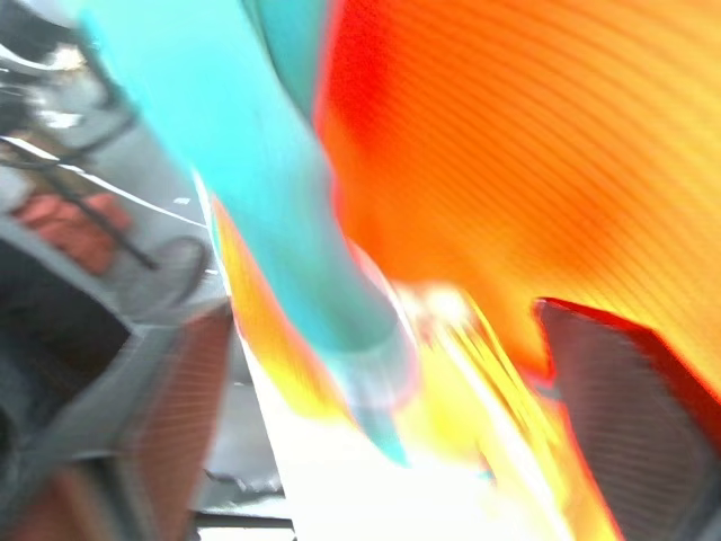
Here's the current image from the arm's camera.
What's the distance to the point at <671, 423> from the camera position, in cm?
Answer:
I'd say 6.1 centimeters.
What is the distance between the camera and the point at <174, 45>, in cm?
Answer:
That's 7.4 centimeters.
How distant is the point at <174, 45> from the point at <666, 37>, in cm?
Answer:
Roughly 9.0 centimeters.
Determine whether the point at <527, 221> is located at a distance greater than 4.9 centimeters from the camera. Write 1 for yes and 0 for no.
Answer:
1
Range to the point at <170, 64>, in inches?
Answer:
Estimated at 2.9 inches.
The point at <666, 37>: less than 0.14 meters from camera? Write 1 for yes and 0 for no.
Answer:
1
